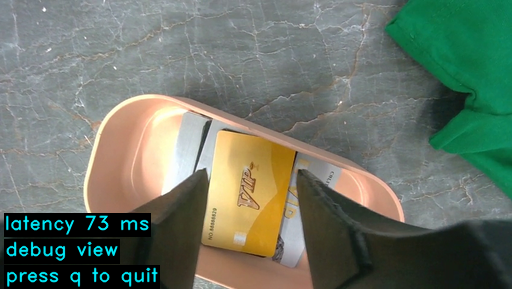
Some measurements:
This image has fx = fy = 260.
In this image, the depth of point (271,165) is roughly eighteen centimetres.
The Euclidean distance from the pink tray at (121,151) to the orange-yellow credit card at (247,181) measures nine centimetres.
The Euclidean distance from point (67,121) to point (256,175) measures fifteen centimetres.
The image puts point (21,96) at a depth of twenty centimetres.
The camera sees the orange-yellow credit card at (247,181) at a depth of eighteen centimetres.
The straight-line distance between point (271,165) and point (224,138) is four centimetres.
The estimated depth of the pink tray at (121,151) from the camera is seventeen centimetres.
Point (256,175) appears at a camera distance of eighteen centimetres.
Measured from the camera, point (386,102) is eighteen centimetres away.
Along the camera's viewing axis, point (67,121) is twenty centimetres out.
